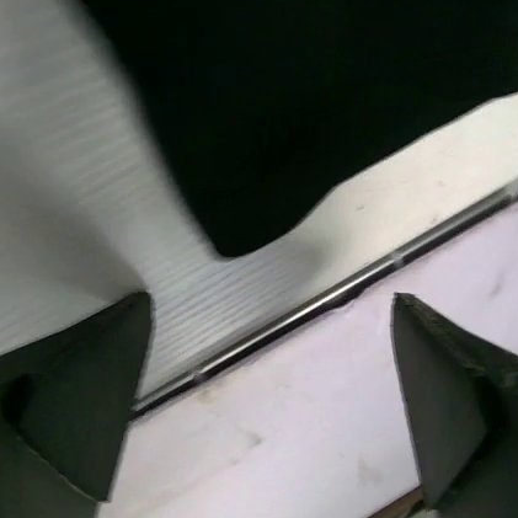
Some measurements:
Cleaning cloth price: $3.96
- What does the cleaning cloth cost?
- $3.96
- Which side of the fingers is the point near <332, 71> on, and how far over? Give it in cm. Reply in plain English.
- Close to 1.7 centimetres right.
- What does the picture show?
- Two dark gripper fingers are over pale surfaces crossed by a shiny metal strip, with a large black item at the top.
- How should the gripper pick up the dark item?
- Close the fingers gently on its nearest edge and lift slowly.
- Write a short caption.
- A robot gripper reaches toward a dark item lying on a pale surface.
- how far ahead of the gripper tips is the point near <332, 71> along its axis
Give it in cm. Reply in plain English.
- Estimated 3.0 centimetres.
